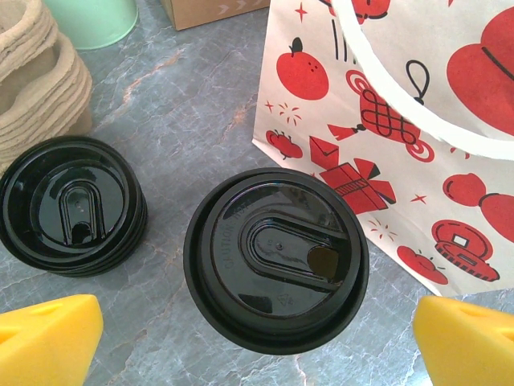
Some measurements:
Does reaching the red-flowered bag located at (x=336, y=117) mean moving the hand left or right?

Should be right.

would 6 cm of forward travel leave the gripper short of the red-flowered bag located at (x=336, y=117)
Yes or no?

yes

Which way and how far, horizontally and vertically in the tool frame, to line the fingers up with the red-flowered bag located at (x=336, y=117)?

Move 4.9 cm right and 2.9 cm up.

